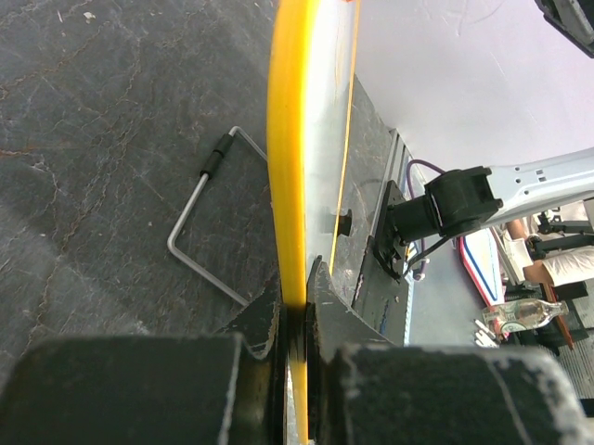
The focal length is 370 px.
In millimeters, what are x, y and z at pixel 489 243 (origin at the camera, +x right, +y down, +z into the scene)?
(591, 63, 1146)

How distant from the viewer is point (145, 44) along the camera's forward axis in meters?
0.29

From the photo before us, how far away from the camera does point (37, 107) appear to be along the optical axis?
0.675 feet

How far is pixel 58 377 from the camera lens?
3.1 centimetres

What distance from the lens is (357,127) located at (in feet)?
2.02

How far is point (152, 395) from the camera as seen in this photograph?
3.0 centimetres

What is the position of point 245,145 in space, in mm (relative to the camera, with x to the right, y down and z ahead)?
(-55, -75, 349)

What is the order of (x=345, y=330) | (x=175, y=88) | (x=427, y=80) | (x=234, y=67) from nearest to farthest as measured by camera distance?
(x=345, y=330), (x=175, y=88), (x=234, y=67), (x=427, y=80)

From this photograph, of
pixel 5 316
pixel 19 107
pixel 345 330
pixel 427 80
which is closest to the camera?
pixel 345 330

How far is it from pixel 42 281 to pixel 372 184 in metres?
0.48

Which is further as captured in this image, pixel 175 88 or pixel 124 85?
pixel 175 88

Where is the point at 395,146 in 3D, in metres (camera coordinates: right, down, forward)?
(0.193, -0.159, 0.757)

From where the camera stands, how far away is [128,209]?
0.755 ft

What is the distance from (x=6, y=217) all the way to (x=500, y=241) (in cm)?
149.6

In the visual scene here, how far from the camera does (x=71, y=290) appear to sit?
190 mm

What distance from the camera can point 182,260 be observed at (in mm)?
249

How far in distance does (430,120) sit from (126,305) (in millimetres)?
720

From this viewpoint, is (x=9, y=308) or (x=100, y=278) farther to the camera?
(x=100, y=278)

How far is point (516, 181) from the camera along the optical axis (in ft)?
1.49

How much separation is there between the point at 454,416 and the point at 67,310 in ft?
0.68

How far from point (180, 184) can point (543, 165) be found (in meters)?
0.44

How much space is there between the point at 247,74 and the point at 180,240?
0.22m
